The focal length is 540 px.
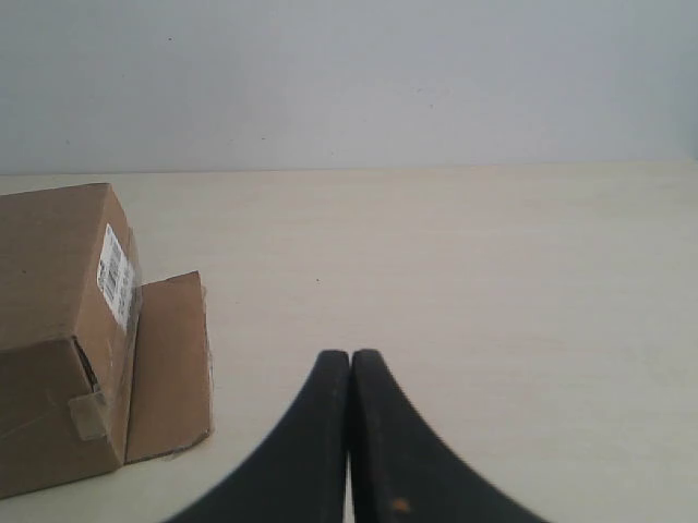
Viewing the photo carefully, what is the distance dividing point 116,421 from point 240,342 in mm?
121

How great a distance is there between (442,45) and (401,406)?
0.607m

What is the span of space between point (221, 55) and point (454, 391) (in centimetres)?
47.5

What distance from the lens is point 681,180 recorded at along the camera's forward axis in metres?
0.670

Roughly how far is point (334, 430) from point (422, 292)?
0.401 meters

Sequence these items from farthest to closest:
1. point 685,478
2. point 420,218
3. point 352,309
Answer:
point 420,218 → point 352,309 → point 685,478

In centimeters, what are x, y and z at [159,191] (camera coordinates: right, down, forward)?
(-23.3, -6.1, 67.2)

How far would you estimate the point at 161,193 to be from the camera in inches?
26.20

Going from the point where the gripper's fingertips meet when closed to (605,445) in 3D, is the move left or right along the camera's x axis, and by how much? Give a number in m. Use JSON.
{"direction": "right", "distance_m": 0.162}

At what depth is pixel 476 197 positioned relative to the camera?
2.095 feet

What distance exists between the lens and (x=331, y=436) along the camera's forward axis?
0.081 m

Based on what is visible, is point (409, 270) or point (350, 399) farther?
point (409, 270)

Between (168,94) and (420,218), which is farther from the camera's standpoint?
(168,94)

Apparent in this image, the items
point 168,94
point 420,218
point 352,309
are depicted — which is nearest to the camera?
point 352,309

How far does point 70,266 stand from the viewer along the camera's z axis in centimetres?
32.8

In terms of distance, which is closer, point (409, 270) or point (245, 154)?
point (409, 270)

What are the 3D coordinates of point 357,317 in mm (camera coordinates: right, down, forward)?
(8, 65, 451)

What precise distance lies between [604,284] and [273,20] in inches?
17.72

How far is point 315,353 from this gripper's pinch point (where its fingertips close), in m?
0.301

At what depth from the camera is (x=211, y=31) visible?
626 millimetres

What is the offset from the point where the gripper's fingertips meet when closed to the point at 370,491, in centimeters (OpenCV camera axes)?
(0.4, 0.2, -4.8)

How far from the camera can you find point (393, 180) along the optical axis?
685 mm

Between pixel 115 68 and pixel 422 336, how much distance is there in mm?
495

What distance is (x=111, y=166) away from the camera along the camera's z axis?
72.4 cm

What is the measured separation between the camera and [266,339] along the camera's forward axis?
0.430 meters

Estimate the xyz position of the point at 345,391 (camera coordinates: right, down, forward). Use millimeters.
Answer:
(0, 27, 96)

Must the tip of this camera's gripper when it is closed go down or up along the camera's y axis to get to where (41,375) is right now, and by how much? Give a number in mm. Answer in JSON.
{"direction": "down", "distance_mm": 37}
